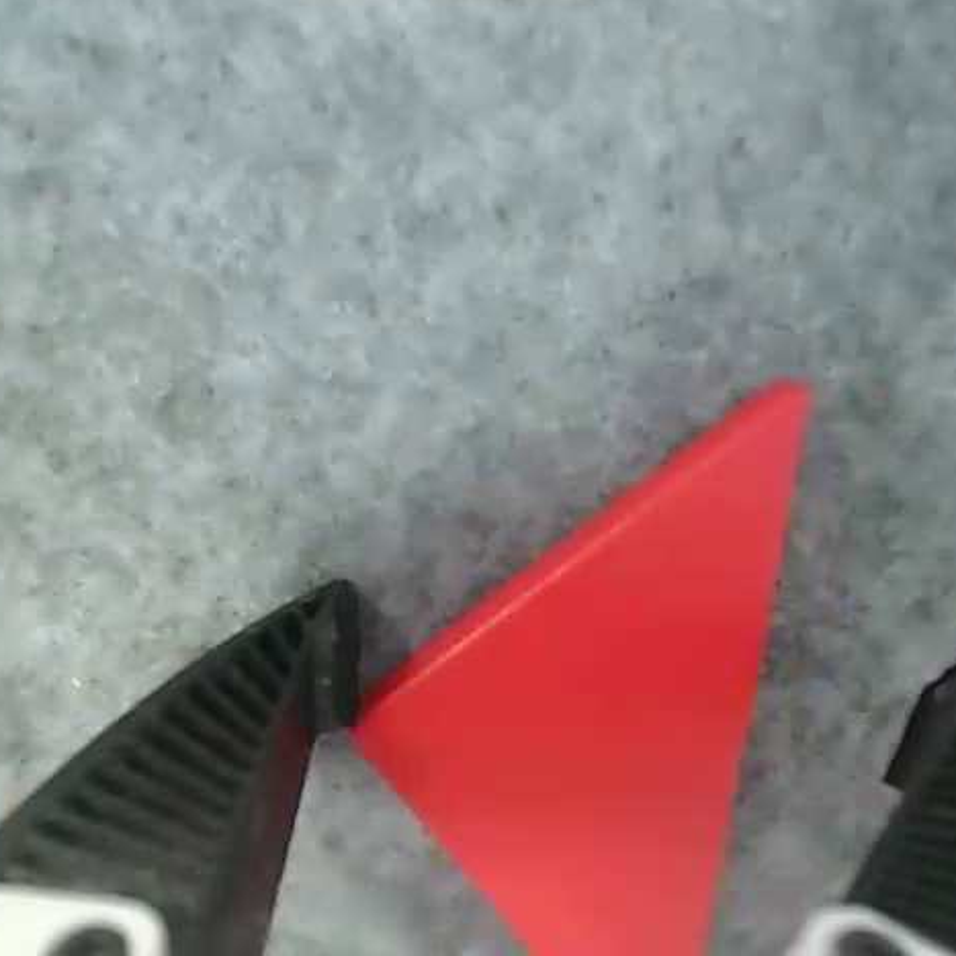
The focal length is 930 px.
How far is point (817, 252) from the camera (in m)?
0.114
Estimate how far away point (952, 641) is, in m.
0.124
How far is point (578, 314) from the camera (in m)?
0.116
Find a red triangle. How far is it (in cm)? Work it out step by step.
Pixel: (563, 731)
Opposite edges: (452, 627), (753, 685)
Apparent span = √((753 − 452)² + (685 − 627)²) = 307 px
True span ≈ 3.8 cm
Depth = focal length × true span ÷ apparent span = 930 × 3.8 ÷ 307 = 11.5 cm
